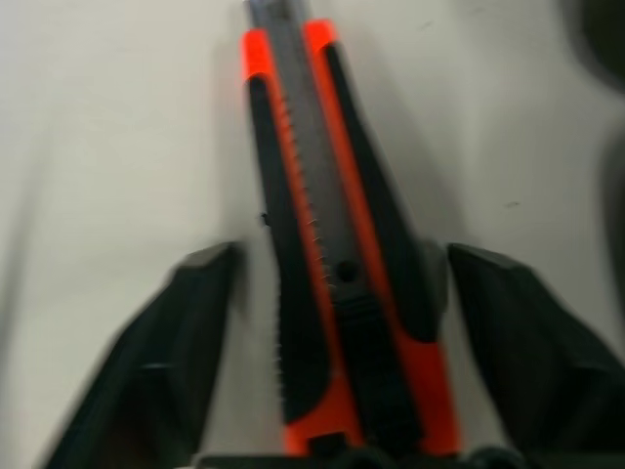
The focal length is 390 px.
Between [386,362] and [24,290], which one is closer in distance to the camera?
[386,362]

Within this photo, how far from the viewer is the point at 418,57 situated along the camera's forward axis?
115 millimetres

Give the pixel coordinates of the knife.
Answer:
(342, 282)

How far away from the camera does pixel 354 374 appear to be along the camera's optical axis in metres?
0.081

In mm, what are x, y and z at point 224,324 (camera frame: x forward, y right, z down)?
(93, -21, 22)

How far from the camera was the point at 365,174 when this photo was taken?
9.3cm

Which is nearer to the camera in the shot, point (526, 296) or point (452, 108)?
point (526, 296)

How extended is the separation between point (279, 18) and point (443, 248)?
0.264ft

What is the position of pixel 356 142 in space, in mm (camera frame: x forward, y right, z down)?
(95, 12, -23)

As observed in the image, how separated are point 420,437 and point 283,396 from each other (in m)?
0.028

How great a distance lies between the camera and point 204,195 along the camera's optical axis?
0.109m

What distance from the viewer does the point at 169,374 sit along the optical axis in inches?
2.49

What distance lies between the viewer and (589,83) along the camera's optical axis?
0.112m

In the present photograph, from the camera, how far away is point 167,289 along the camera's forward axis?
0.078 meters

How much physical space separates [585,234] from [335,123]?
7.3 cm

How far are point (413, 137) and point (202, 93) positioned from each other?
0.065 metres

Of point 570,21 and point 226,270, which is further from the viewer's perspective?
point 570,21

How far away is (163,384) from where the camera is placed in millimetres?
64
